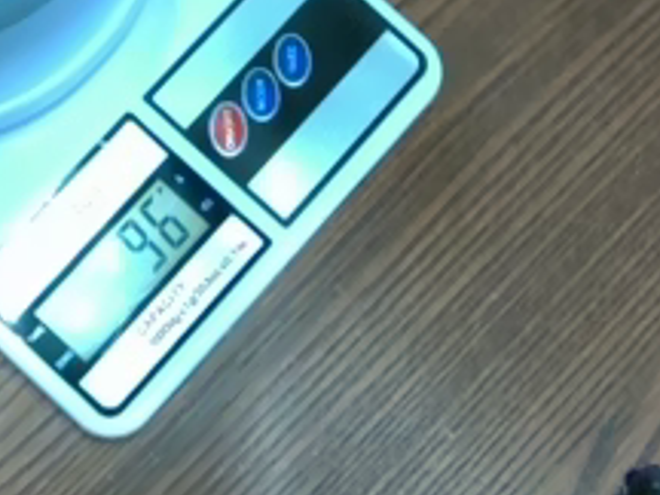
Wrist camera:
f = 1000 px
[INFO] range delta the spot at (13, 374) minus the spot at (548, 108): -4.4 centimetres
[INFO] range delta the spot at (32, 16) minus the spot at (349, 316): -4.9 centimetres
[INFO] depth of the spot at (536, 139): 32.0 centimetres
